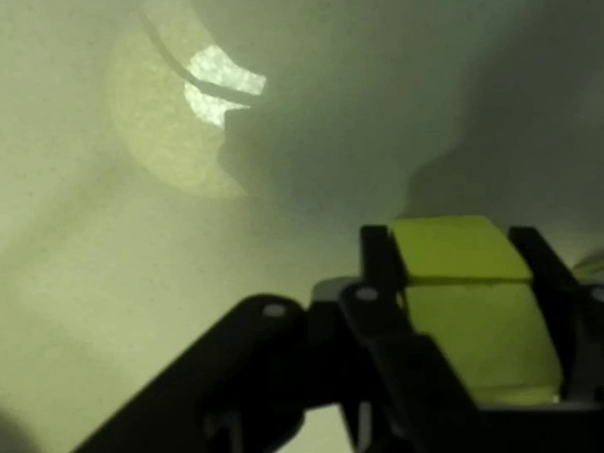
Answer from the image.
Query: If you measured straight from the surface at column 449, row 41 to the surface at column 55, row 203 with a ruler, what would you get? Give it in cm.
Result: approx. 11.8 centimetres
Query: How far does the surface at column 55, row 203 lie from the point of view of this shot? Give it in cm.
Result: approx. 17.8 centimetres
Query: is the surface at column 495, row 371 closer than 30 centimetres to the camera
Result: yes
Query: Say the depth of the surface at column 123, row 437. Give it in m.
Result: approx. 0.089 metres
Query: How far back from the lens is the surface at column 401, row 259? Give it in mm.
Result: approx. 151 millimetres
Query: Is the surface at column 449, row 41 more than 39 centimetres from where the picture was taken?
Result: no
